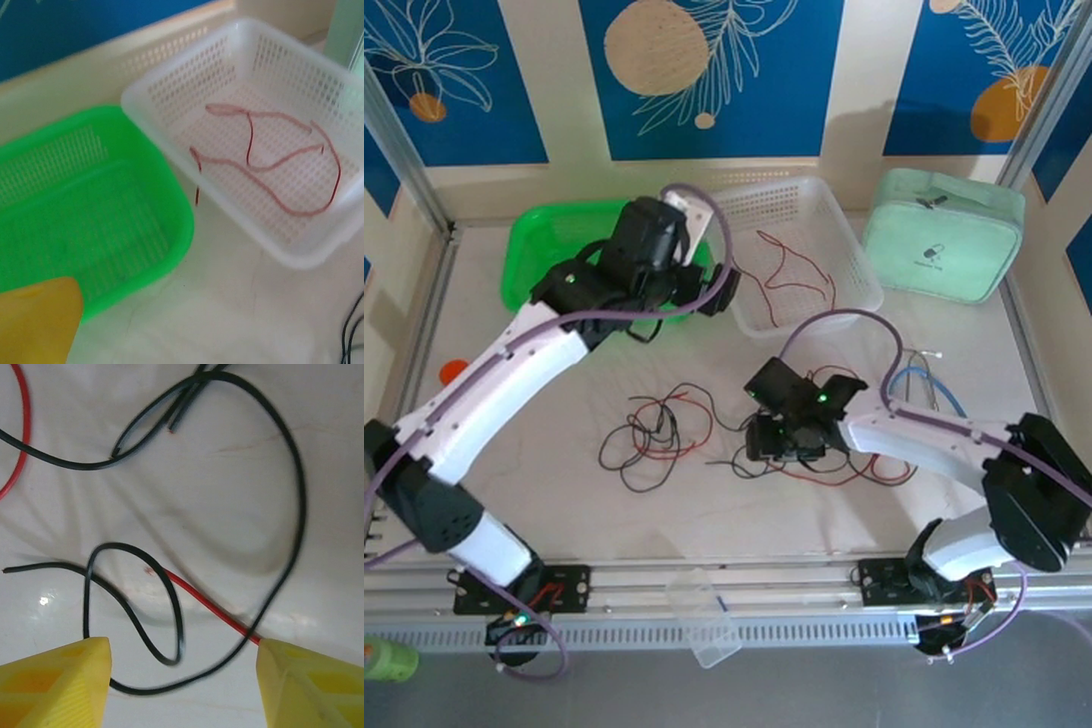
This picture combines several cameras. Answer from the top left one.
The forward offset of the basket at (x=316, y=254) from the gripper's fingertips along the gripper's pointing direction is 17.0 cm.
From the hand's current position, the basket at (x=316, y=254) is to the right.
